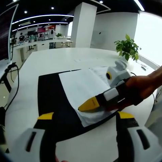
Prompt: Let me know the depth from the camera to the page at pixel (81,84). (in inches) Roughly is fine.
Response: About 12 in.

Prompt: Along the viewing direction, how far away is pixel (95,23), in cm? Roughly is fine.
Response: Approximately 283 cm.

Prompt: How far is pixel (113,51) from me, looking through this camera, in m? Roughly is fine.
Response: I'd estimate 1.30 m.

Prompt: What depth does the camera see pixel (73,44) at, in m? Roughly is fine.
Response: 2.73 m.

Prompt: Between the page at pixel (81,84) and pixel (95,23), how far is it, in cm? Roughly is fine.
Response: That's roughly 407 cm.

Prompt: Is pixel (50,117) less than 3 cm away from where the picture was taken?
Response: No

